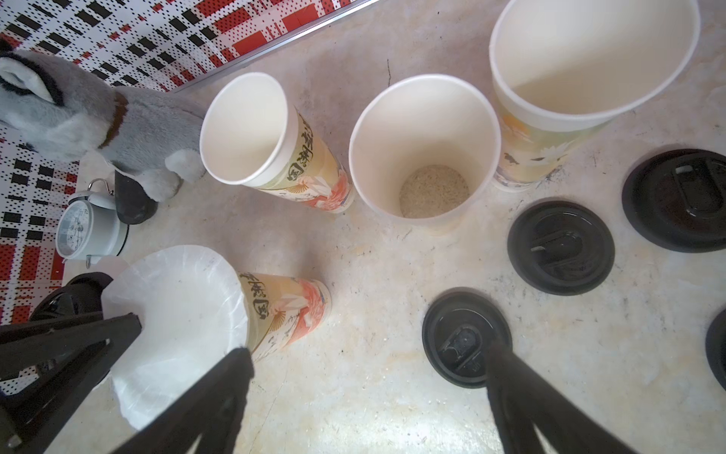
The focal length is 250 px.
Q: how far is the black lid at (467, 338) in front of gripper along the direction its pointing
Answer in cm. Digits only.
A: 12
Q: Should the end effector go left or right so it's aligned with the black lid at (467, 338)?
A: right
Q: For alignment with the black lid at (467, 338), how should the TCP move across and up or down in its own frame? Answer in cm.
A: right by 10, down by 13
